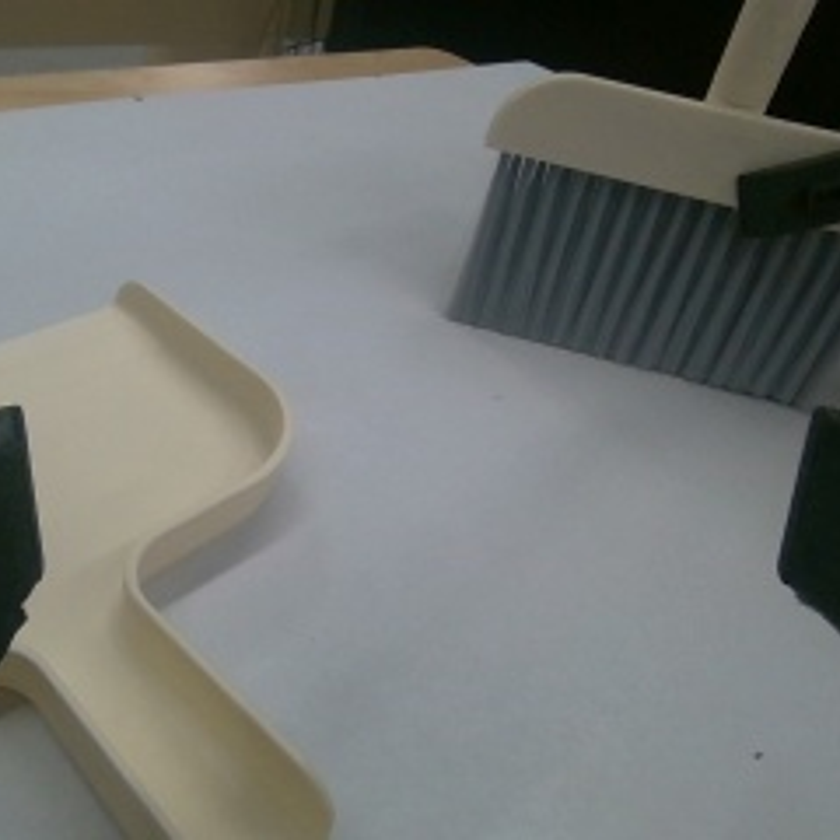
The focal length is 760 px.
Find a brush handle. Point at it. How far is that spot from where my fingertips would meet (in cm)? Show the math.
Where the fingertips would meet: pixel (396, 433), depth ≈ 11.2 cm
Brush handle: pixel (733, 82), depth ≈ 25.7 cm
Ahead = object depth - fingertip depth = 25.7 - 11.2 = 14.5 cm
Right of the fingertips ≈ 12.8 cm
Down from the fingertips ≈ -11.7 cm
Straight-line distance = sqrt(ahead^2 + right^2 + down^2) = sqrt(14.5^2 + 12.8^2 + (-11.7)^2) = 22.6 cm
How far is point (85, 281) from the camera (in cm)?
28.0
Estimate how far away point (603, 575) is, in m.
0.215
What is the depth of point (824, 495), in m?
0.082
